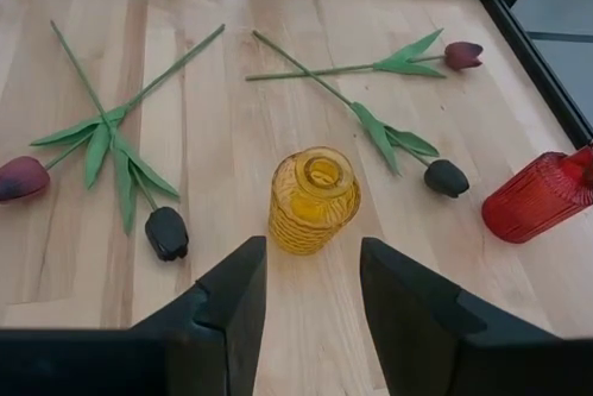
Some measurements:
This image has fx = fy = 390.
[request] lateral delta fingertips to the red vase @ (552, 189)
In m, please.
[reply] right: 0.23 metres
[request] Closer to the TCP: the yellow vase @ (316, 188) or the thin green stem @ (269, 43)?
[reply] the yellow vase
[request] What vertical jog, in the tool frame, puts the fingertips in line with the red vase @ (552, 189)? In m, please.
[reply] down: 0.07 metres
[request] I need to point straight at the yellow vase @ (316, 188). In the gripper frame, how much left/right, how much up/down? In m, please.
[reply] right: 0.02 metres, down: 0.05 metres
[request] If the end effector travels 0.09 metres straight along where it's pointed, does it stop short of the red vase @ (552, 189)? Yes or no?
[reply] yes
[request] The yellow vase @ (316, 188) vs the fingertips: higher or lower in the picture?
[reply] higher
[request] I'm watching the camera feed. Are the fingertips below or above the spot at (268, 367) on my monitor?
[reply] above
